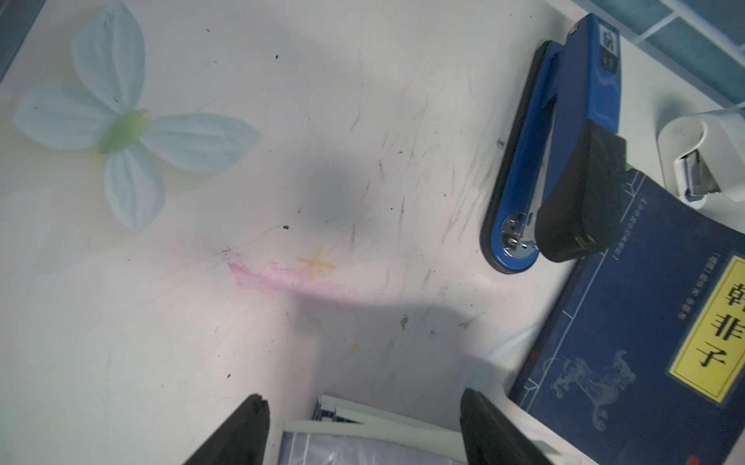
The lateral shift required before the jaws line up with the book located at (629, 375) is eighteen centimetres right.
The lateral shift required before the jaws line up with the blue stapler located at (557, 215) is ten centimetres right.
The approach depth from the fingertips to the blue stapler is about six centimetres.
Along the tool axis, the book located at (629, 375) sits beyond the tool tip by six centimetres.
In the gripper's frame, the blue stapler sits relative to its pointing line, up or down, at four centimetres up.
